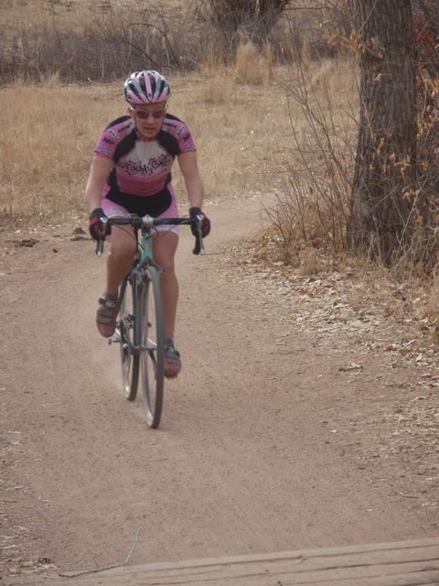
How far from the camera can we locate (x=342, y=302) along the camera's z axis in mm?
14415

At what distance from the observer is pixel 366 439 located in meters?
10.1

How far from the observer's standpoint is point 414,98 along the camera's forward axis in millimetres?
15160

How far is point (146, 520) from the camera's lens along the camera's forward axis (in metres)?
8.37

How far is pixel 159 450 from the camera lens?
9891 mm

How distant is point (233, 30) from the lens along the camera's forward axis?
4098cm

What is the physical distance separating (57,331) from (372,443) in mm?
4829

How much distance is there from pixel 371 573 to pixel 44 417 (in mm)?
4226

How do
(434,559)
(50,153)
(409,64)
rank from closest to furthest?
1. (434,559)
2. (409,64)
3. (50,153)

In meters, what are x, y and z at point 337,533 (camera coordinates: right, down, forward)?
(0.50, 1.03, 8.09)

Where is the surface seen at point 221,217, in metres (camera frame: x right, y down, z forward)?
(0.03, -0.86, 21.61)

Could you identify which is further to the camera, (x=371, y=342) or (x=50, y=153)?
(x=50, y=153)

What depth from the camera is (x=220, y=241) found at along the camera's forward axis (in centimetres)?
1940

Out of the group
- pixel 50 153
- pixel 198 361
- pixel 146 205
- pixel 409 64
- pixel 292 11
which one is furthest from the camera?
pixel 292 11

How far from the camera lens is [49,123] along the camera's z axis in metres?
29.3

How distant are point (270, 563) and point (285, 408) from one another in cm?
361

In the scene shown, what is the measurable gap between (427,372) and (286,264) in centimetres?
508

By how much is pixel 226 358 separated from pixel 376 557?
5445 millimetres

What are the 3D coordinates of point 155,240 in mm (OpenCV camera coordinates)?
(-352, -291, 10430)

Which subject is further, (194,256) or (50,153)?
(50,153)

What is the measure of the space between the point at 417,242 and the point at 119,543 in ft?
24.4

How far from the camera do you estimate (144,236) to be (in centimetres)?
1027

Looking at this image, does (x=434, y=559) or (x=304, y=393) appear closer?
(x=434, y=559)
